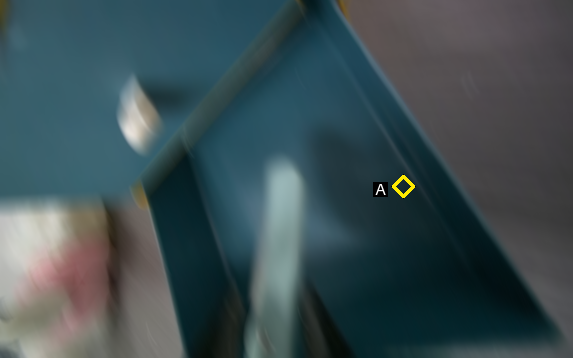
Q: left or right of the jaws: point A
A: right
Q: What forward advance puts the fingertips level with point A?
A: 52 mm
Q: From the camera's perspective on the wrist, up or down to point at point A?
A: up
